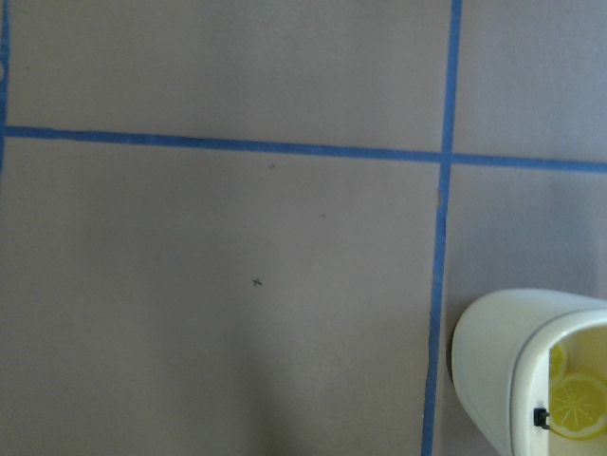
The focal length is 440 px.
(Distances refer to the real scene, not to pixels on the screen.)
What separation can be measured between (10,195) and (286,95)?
0.863ft

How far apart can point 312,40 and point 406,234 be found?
0.197 metres

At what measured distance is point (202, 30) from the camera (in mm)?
396

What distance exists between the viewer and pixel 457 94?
1.335ft

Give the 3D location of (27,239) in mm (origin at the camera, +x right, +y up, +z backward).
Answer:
(-249, -12, -392)

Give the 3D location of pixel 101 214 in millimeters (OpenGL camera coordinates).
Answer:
(-183, 11, -395)

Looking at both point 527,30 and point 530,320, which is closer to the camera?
point 530,320

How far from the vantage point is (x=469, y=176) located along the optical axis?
1.340 ft

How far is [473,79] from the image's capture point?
0.408m

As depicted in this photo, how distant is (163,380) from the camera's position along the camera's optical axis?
399 mm

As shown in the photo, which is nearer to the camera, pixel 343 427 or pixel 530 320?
pixel 530 320

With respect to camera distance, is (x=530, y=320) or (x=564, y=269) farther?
(x=564, y=269)

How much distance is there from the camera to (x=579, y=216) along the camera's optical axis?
1.357ft

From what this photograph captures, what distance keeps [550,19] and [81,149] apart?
1.474 ft

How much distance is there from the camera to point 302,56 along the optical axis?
40.0 cm

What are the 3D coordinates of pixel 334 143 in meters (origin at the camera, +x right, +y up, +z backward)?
(0.027, 0.076, -0.403)

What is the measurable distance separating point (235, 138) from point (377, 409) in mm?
282

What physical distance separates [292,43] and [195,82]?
0.095 metres

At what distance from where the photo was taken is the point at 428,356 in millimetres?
409

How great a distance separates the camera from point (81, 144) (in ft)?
1.289

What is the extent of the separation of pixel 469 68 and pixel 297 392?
33.9 cm
